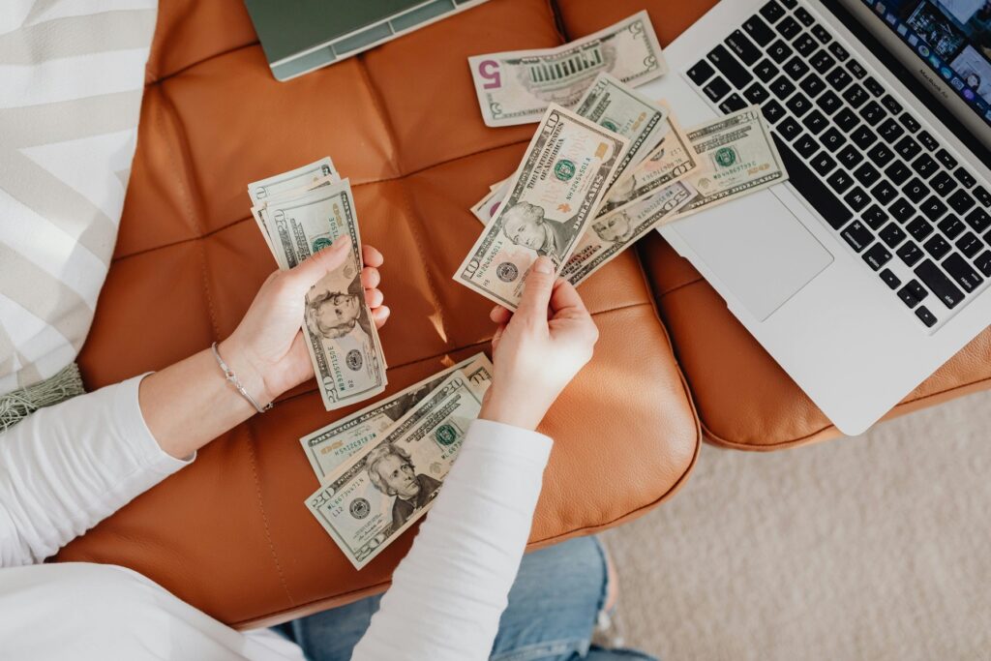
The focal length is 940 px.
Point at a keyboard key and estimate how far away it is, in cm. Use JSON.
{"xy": [813, 188], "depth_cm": 72.8}
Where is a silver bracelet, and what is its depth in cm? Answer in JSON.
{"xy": [237, 380], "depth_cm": 70.9}
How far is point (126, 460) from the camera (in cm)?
70.2
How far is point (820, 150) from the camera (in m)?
0.73
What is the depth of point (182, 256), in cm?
76.9
